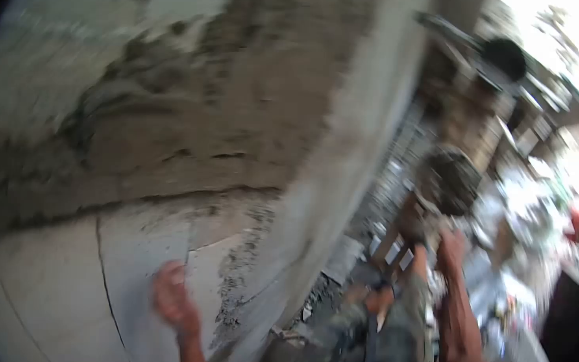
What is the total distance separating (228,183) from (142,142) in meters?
0.221

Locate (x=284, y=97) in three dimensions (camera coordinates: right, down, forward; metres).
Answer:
(-0.013, -0.167, 0.471)

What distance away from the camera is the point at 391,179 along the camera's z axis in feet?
8.383

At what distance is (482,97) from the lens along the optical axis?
77.6cm

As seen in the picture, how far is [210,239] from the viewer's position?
52.9cm

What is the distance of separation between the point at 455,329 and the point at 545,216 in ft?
5.874

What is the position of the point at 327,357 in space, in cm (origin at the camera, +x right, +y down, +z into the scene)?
(8.0, 46.4, 50.9)

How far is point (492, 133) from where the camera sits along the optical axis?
0.748 metres

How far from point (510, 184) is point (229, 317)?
2601mm

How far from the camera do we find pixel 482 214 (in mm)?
2064

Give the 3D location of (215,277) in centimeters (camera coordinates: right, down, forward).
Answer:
(-21.8, 26.7, 62.7)

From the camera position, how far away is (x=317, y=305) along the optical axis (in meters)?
3.399

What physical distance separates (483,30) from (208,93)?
1.206 metres

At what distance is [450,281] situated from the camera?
1.422 ft

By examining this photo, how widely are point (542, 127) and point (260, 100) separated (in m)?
1.520

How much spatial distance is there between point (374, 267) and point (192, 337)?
952 mm

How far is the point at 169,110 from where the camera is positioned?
278 mm

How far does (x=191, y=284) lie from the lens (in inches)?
20.54
